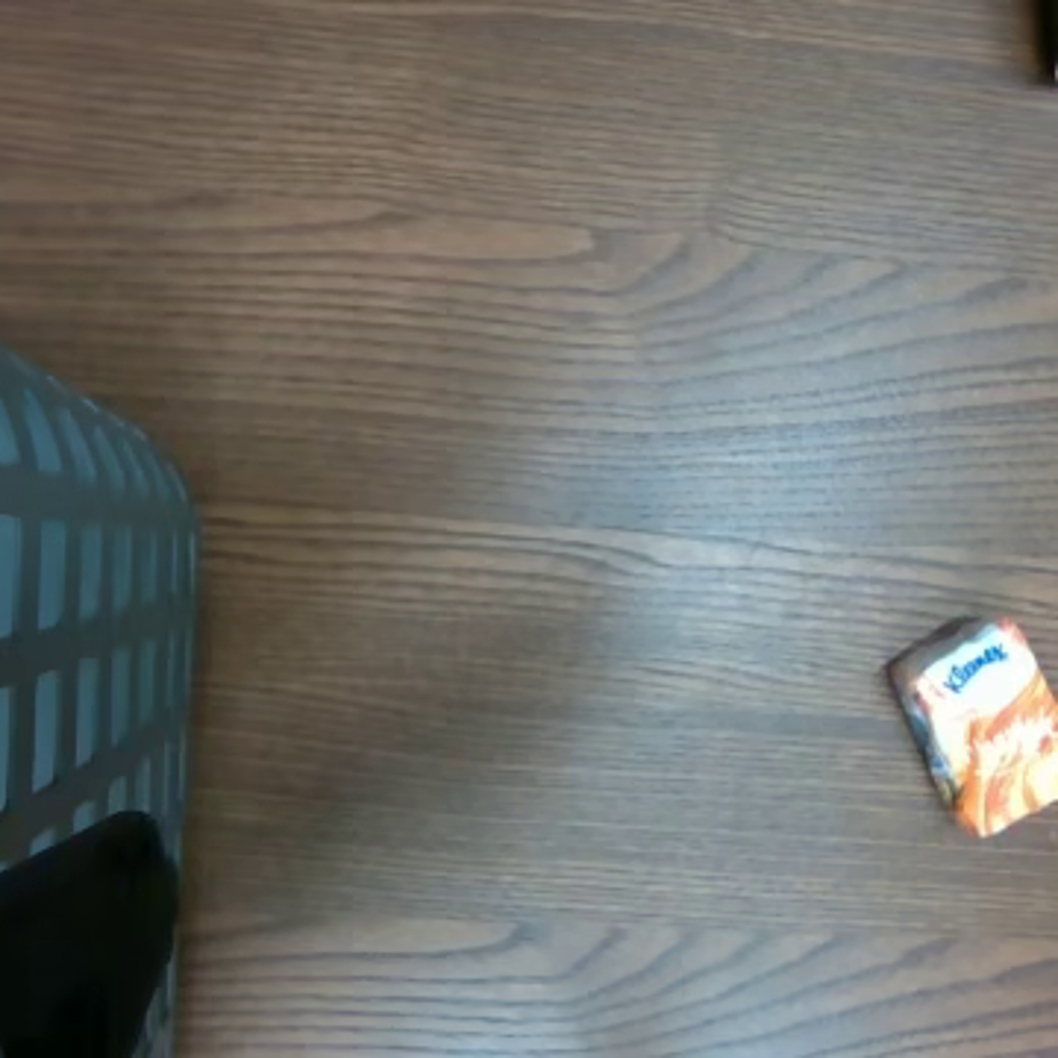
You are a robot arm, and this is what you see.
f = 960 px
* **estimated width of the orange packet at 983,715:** 5.6 cm
